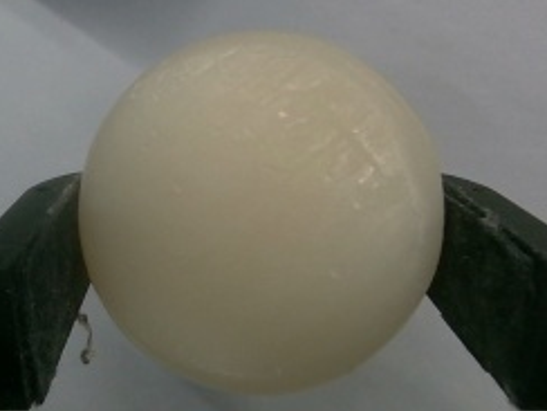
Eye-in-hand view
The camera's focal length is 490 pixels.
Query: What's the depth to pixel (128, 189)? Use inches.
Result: 2.9 inches
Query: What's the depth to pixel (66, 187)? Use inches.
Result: 3.3 inches
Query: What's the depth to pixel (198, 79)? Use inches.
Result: 2.9 inches
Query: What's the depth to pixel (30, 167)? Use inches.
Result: 5.6 inches
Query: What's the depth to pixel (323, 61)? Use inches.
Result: 3.0 inches
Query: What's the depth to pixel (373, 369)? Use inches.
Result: 5.7 inches
